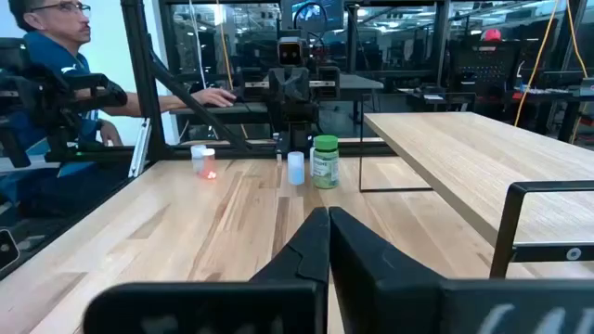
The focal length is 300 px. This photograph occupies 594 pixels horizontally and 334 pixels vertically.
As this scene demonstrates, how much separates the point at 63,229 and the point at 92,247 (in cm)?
8.4

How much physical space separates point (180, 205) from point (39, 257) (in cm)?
19.4

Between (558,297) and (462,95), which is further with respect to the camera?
(462,95)

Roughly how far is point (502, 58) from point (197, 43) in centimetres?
313.2

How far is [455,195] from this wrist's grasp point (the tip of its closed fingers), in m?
0.15

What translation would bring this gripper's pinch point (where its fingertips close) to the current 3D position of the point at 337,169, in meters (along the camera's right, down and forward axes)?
(0.057, -0.015, 0.470)

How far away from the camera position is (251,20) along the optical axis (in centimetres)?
293.4

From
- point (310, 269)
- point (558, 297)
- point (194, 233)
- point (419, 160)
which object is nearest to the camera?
point (558, 297)

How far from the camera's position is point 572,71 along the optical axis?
7.921 ft

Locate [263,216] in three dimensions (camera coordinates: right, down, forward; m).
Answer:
(-0.063, 0.079, 0.483)

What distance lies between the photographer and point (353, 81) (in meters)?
1.24

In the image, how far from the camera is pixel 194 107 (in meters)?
0.71

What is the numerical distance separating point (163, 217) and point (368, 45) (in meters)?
3.50

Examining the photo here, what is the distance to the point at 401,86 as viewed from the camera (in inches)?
136.71

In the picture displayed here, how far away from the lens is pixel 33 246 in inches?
15.78

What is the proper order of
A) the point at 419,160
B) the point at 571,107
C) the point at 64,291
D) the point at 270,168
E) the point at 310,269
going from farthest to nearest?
the point at 571,107
the point at 270,168
the point at 64,291
the point at 419,160
the point at 310,269

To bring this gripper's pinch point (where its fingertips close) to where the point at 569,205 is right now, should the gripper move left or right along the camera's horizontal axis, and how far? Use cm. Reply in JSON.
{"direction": "right", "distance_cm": 16.8}

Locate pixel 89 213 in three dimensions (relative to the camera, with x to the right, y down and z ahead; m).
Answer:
(-0.354, 0.077, 0.493)

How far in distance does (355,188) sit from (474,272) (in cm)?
26.0

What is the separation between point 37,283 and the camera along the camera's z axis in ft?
1.12

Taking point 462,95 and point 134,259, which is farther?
point 462,95

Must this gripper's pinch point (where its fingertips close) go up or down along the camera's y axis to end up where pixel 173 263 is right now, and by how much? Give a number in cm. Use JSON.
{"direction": "down", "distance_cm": 10.2}

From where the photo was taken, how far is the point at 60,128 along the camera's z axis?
0.72 meters

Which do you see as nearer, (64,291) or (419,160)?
(419,160)

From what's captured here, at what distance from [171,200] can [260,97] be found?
259 mm

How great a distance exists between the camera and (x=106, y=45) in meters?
2.62

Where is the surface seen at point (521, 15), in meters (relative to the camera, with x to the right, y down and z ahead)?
(2.285, -1.595, 3.105)
